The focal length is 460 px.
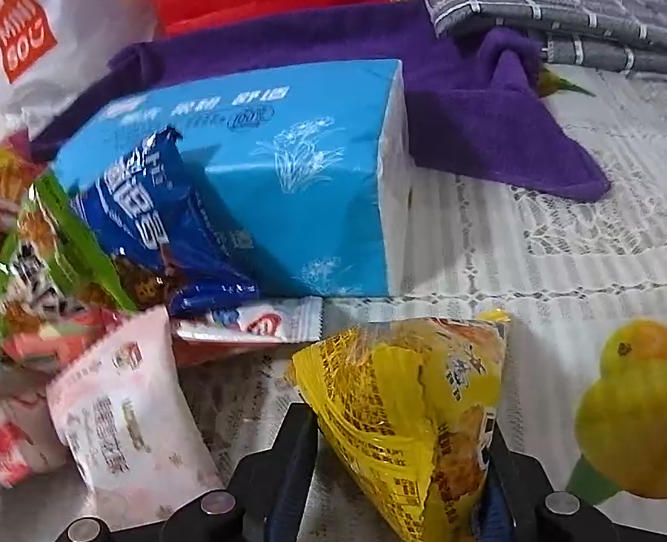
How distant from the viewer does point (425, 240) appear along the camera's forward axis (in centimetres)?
17.9

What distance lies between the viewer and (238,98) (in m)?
0.164

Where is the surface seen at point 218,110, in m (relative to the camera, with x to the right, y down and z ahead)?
(-0.044, -0.060, 0.160)

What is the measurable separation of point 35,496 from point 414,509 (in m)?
0.136

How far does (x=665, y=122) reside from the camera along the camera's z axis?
0.222 metres

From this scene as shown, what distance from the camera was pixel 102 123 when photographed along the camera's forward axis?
184 mm

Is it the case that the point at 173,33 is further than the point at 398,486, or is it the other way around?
the point at 173,33

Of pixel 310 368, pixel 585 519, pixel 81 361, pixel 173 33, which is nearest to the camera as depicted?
pixel 585 519

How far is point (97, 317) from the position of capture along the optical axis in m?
0.142

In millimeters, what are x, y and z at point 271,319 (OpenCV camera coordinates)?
(-20, 15, 144)

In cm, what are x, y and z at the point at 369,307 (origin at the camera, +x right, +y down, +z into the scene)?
(1.3, 1.3, 15.9)

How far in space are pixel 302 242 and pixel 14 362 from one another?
11.4cm

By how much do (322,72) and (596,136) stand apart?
0.509 ft

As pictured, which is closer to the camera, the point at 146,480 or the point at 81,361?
the point at 146,480

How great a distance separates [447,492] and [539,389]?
0.198ft

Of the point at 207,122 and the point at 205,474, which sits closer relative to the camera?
the point at 205,474

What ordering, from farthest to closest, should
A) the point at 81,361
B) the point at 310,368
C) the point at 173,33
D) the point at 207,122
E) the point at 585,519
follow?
the point at 173,33 > the point at 207,122 > the point at 81,361 > the point at 310,368 > the point at 585,519

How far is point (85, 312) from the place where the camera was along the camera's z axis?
14.3 cm

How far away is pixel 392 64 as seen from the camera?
0.563 feet

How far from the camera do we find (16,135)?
0.217 m

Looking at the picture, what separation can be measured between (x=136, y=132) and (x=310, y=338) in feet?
0.354

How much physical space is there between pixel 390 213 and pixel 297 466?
0.084 m

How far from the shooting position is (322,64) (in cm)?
17.8
